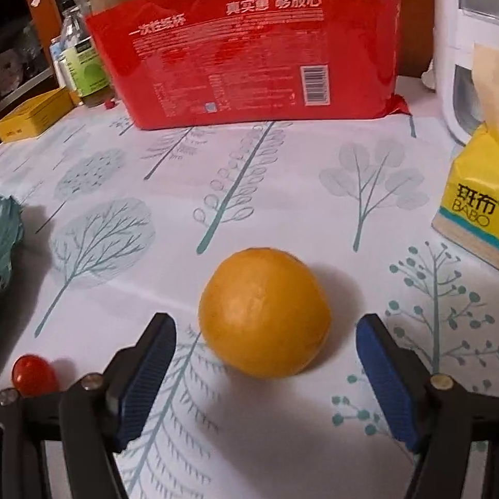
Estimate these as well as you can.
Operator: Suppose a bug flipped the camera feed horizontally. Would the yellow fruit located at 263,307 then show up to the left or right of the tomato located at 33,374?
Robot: left
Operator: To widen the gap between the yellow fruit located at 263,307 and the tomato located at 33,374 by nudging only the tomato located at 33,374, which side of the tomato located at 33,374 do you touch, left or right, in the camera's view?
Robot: right
